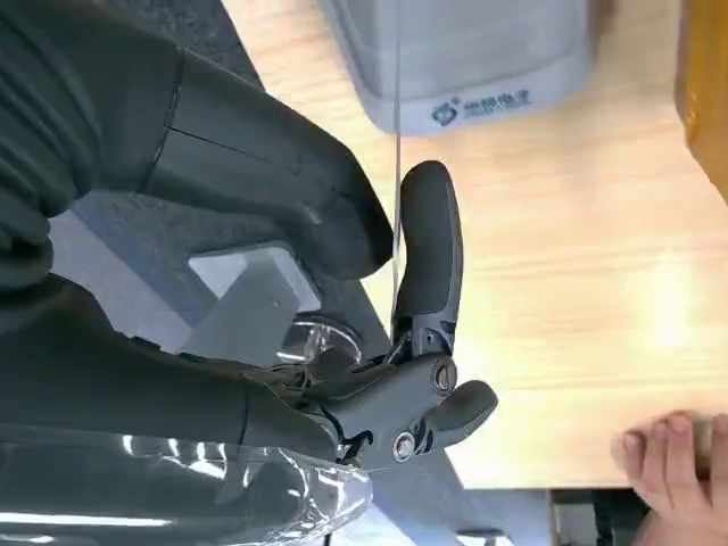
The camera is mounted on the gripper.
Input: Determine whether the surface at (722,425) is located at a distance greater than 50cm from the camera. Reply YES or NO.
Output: NO
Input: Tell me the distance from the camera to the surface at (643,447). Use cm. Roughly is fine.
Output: ~40cm
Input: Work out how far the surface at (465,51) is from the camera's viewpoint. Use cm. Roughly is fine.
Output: ~17cm
